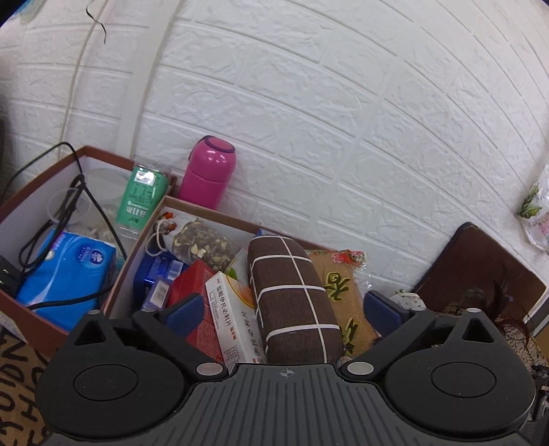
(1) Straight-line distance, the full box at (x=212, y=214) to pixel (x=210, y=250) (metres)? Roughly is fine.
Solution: 0.06 m
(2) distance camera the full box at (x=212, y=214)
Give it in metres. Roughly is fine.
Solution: 0.31 m
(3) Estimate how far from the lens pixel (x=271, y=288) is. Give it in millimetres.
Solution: 206 mm
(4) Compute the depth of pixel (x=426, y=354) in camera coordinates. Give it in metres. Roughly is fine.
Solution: 0.06 m
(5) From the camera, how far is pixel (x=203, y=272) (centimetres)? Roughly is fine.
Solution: 22 cm
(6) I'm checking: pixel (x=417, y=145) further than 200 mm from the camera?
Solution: yes
